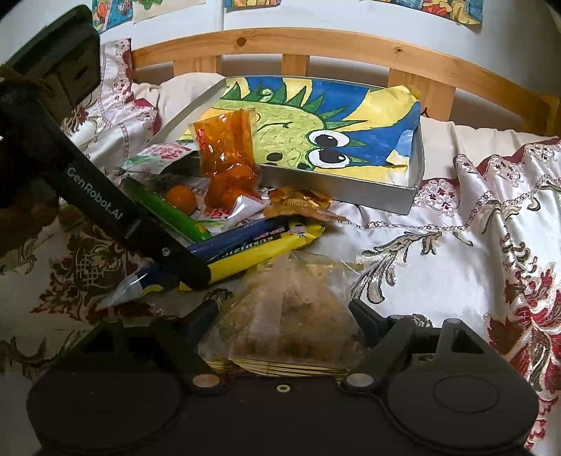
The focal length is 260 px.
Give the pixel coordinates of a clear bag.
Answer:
(288, 316)

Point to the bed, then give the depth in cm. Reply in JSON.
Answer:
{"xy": [438, 260], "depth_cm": 17.2}

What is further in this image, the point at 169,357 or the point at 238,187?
the point at 238,187

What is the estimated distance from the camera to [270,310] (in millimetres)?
119

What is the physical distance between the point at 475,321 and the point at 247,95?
472 millimetres

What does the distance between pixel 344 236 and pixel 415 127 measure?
0.651 ft

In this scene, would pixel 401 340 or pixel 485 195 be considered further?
pixel 485 195

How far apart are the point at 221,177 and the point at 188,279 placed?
12.7cm

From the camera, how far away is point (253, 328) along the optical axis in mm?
110

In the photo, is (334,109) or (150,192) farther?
(334,109)

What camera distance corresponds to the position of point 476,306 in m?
0.143

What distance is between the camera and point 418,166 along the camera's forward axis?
0.793 ft

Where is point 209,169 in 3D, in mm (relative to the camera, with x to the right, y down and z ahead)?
(-75, -74, 253)

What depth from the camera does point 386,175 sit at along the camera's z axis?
0.268 meters

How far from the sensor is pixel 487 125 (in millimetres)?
322

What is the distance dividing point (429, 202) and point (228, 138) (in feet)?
0.697

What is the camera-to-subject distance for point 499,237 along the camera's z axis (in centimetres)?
15.4

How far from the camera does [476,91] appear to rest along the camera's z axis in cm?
28.9

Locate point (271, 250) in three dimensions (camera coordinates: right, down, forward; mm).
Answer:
(-8, 6, 181)
